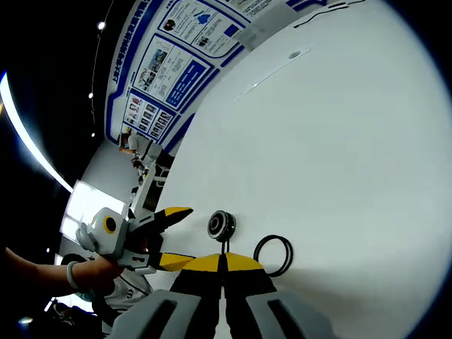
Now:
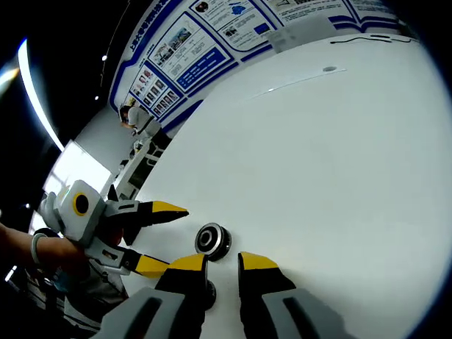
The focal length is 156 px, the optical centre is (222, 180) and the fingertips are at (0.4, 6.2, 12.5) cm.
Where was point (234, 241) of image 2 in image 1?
[239, 222]
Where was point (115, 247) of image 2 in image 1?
[141, 253]
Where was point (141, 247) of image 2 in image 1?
[162, 248]
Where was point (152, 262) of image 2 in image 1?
[173, 257]
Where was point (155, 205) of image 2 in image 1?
[167, 210]
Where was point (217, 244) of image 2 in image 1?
[223, 227]
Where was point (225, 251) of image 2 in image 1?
[231, 232]
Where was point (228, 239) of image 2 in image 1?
[233, 221]
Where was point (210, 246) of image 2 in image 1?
[218, 229]
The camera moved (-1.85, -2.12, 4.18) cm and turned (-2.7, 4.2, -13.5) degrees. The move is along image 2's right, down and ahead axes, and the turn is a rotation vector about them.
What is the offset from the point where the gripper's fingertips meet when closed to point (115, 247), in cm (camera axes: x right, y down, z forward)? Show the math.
Same point in image 1: (141, 253)
Lens distortion: too large to triangulate
Depth by eye ≈ 14.1 cm
Right of the camera ≈ -12.9 cm
Down from the camera ≈ 8.0 cm
Offset = (right, down, depth) − fingertips = (-12.9, 8.0, 14.1) − (0.4, 6.2, 12.5) = (-13.3, 1.8, 1.6) cm
Is that point where the fingertips would close? no
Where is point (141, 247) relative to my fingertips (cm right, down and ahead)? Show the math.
Same point in image 1: (162, 248)
Lens distortion: too large to triangulate
Depth by eye ≈ 29.4 cm
Right of the camera ≈ -18.3 cm
Down from the camera ≈ 15.1 cm
Offset = (right, down, depth) − fingertips = (-18.3, 15.1, 29.4) − (0.4, 6.2, 12.5) = (-18.7, 8.9, 16.9) cm
Is that point where the fingertips would close? no
